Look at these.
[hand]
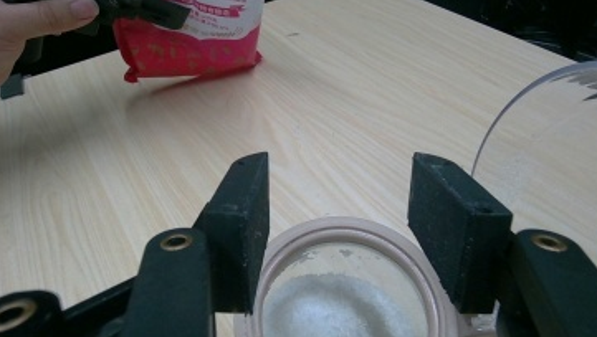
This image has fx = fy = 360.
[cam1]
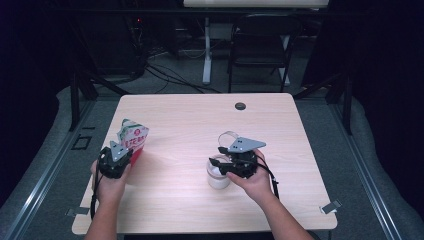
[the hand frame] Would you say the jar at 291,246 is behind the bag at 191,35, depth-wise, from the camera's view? nope
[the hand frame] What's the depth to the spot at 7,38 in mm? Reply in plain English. The estimated depth of the spot at 7,38 from the camera is 246 mm.
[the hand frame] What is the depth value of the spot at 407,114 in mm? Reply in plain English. The distance from the camera to the spot at 407,114 is 345 mm.
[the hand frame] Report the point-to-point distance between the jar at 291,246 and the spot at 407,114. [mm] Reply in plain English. The jar at 291,246 and the spot at 407,114 sit about 240 mm from each other.
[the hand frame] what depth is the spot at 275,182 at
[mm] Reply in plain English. Looking through the camera, the spot at 275,182 is about 293 mm away.
